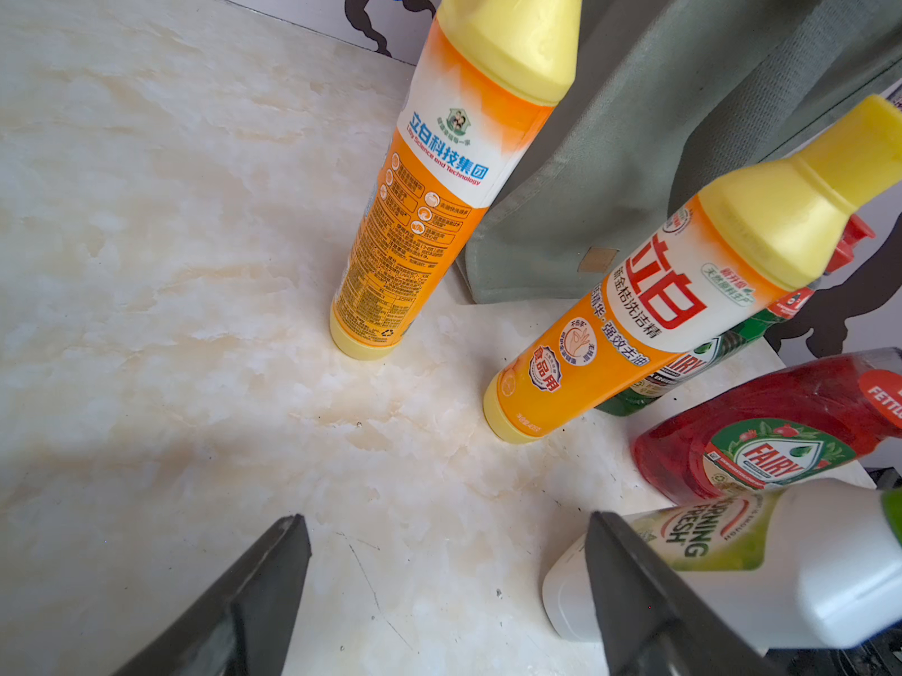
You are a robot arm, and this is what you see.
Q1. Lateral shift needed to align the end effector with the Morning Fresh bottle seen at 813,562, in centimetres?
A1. 12.8 centimetres right

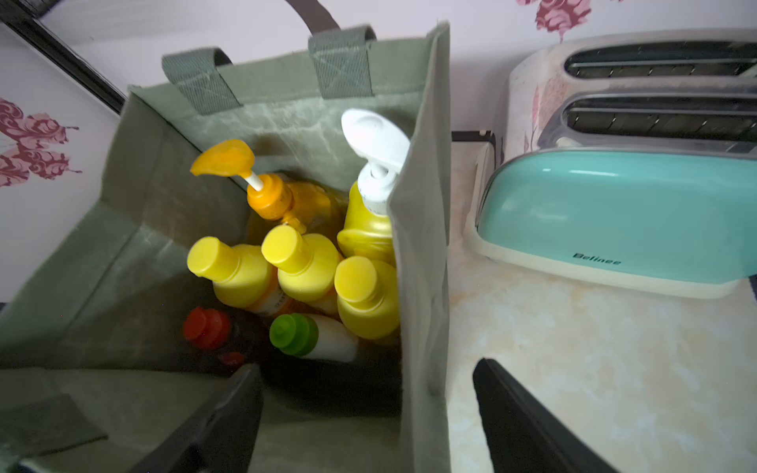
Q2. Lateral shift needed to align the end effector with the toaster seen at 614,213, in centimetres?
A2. 21.5 centimetres right

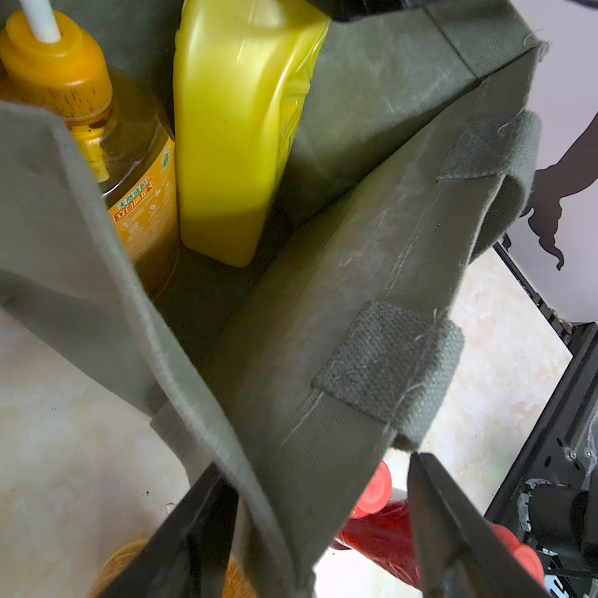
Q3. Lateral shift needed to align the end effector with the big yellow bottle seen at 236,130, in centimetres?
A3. 4.9 centimetres left

